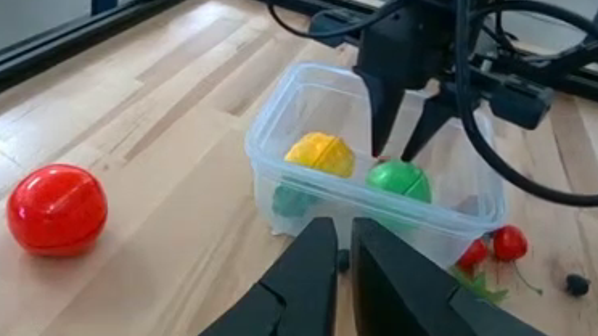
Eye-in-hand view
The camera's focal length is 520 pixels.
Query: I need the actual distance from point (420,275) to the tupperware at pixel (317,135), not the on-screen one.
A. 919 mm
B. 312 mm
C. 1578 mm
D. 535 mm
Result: B.
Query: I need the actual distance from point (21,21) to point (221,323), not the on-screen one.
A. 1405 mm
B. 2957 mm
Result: B.
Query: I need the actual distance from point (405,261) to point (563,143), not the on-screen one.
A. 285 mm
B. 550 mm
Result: B.
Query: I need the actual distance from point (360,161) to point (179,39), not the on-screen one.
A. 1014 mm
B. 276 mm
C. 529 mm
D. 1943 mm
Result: B.
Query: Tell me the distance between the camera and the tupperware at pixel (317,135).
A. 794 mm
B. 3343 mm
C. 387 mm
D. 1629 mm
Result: C.
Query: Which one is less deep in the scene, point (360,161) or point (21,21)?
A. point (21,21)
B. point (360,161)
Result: B.
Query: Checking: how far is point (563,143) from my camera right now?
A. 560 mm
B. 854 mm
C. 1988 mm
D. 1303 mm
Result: A.
